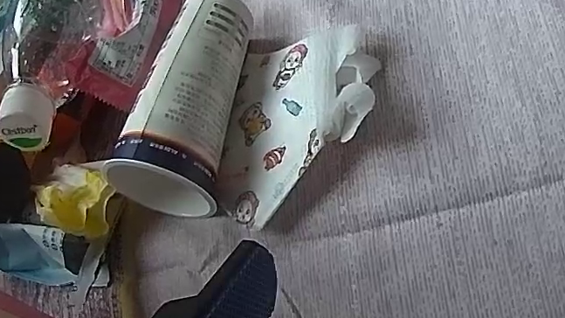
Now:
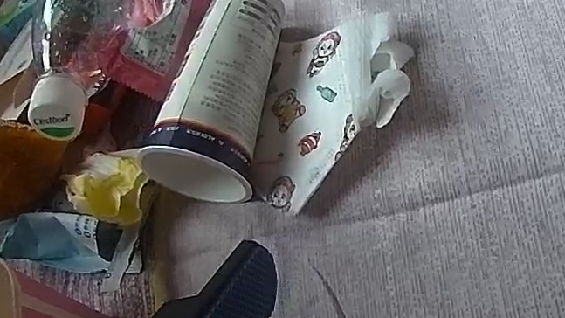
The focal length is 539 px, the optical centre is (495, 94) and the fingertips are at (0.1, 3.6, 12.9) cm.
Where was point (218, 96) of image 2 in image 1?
[183, 109]
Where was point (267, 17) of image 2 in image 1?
[235, 28]
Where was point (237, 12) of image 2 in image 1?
[204, 23]
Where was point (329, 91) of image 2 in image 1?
[295, 104]
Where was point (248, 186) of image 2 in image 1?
[212, 201]
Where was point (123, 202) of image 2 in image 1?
[89, 215]
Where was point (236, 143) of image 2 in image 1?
[199, 157]
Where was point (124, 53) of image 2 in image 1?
[92, 64]
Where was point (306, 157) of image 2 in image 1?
[270, 172]
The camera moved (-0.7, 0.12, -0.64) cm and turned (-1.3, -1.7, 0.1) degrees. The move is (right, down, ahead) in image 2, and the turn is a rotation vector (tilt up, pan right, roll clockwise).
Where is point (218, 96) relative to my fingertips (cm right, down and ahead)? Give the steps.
In image 1: (183, 109)
Lens distortion: too large to triangulate
Depth ≈ 22.3 cm
Right of the camera ≈ -12.7 cm
Down from the camera ≈ 0.1 cm
From the fingertips = (right, down, depth) - fingertips = (-12.7, 0.1, 22.3) - (0.1, 3.6, 12.9) = (-12.8, -3.5, 9.4) cm
Between the fingers? no
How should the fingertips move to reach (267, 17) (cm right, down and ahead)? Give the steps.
In image 1: (235, 28)
Lens distortion: too large to triangulate
Depth ≈ 26.4 cm
Right of the camera ≈ -12.0 cm
Down from the camera ≈ -4.1 cm
From the fingertips = (right, down, depth) - fingertips = (-12.0, -4.1, 26.4) - (0.1, 3.6, 12.9) = (-12.1, -7.7, 13.5) cm
Between the fingers? no
